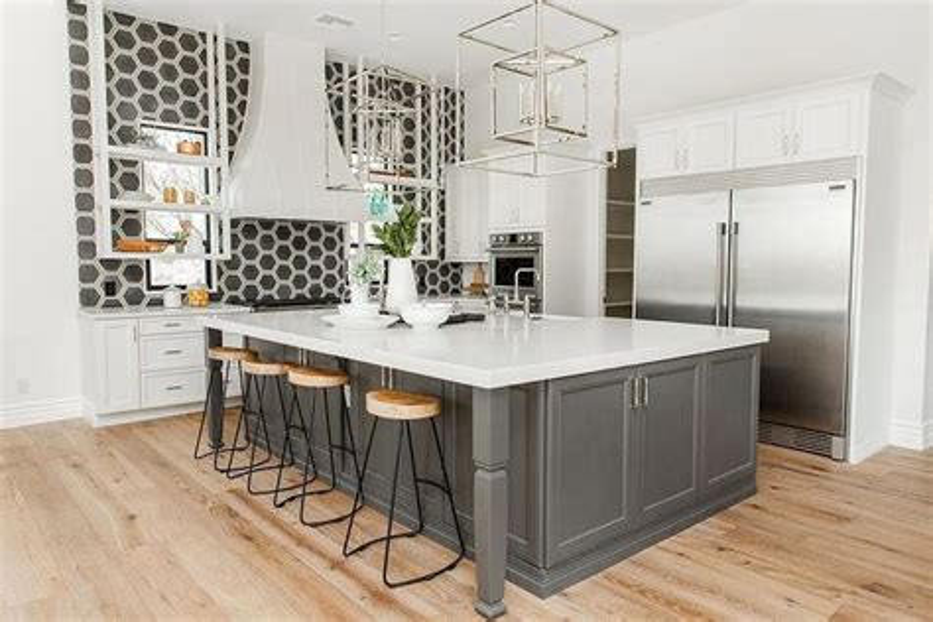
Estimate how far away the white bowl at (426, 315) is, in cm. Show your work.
Endpoints: (400, 312), (452, 312)
Real size ≈ 26.6 cm
Size in pixels = 452 - 400 = 52 px
Focal length ≈ 690 px
Depth = focal length × real size / size in pixels = 690 × 26.6 / 52 = 353.0 cm
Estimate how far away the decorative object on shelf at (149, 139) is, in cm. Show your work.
Endpoints: (133, 142), (165, 149)
Real size ≈ 27.0 cm
Size in pixels = √((165 - 133)² + (149 - 142)²) = 33 px
Depth = focal length × real size / size in pixels = 690 × 27.0 / 33 = 564.5 cm
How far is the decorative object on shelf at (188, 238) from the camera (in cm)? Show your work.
Endpoints: (187, 219), (187, 253)
Real size ≈ 29.4 cm
Size in pixels = 253 - 219 = 34 px
Depth = focal length × real size / size in pixels = 690 × 29.4 / 34 = 596.6 cm
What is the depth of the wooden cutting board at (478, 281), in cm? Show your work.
Endpoints: (481, 263), (474, 295)
Real size ≈ 36.0 cm
Size in pixels = √((481 - 474)² + (295 - 263)²) = 33 px
Depth = focal length × real size / size in pixels = 690 × 36.0 / 33 = 752.7 cm
